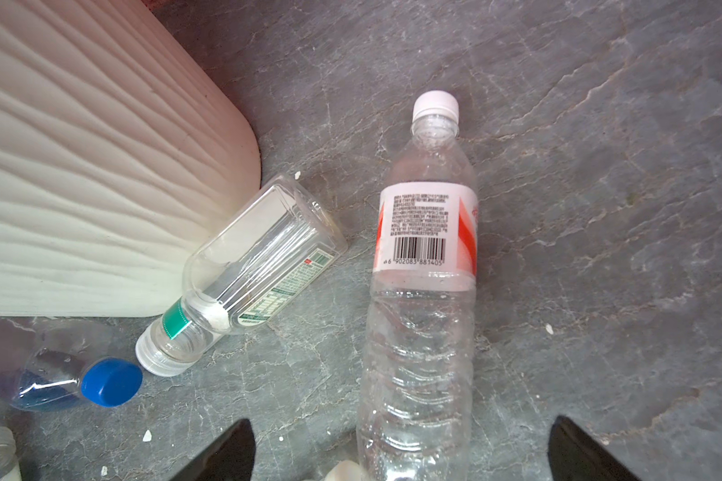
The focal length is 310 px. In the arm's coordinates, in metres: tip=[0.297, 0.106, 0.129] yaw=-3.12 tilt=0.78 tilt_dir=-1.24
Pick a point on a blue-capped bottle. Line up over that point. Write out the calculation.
Blue-capped bottle: at (46, 363)
Where the gripper would land: (432, 402)
Gap right in the image ≈ -0.277 m
Gap up in the image ≈ 0.018 m
Image right, in the arm's axes = (cos(yaw), sin(yaw)) = (cos(-3.12), sin(-3.12)) = (-1.000, -0.022)
Image up, in the arm's axes = (-sin(yaw), cos(yaw)) = (0.022, -1.000)
Move = gap right · image right + gap up · image up = -0.277 · (-1.000, -0.022) + 0.018 · (0.022, -1.000) = (0.277, -0.012) m
Goal = tip + move = (0.297, 0.106) + (0.277, -0.012) = (0.574, 0.094) m
Distance to move = √(0.277² + (-0.012)²) = 0.277 m
Lined up already (within 0.02 m)? 0.277 ≥ 0.02, so no
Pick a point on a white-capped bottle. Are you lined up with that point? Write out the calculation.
White-capped bottle: at (416, 382)
Where the gripper would land: (432, 402)
Gap right in the image ≈ -0.007 m
Gap up in the image ≈ 0.009 m
Image right, in the arm's axes = (cos(yaw), sin(yaw)) = (cos(-3.12), sin(-3.12)) = (-1.000, -0.022)
Image up, in the arm's axes = (-sin(yaw), cos(yaw)) = (0.022, -1.000)
Move = gap right · image right + gap up · image up = -0.007 · (-1.000, -0.022) + 0.009 · (0.022, -1.000) = (0.007, -0.009) m
Goal = tip + move = (0.297, 0.106) + (0.007, -0.009) = (0.304, 0.097) m
Distance to move = √(0.007² + (-0.009)²) = 0.011 m
Lined up (within 0.02 m)? 0.011 < 0.02, so yes
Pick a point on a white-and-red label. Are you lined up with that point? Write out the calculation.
White-and-red label: at (428, 213)
Where the gripper would land: (432, 402)
Gap right in the image ≈ 0.004 m
Gap up in the image ≈ 0.093 m
Image right, in the arm's axes = (cos(yaw), sin(yaw)) = (cos(-3.12), sin(-3.12)) = (-1.000, -0.022)
Image up, in the arm's axes = (-sin(yaw), cos(yaw)) = (0.022, -1.000)
Move = gap right · image right + gap up · image up = 0.004 · (-1.000, -0.022) + 0.093 · (0.022, -1.000) = (-0.002, -0.093) m
Goal = tip + move = (0.297, 0.106) + (-0.002, -0.093) = (0.295, 0.013) m
Distance to move = √((-0.002)² + (-0.093)²) = 0.093 m
Lined up (within 0.02 m)? 0.093 ≥ 0.02, so no
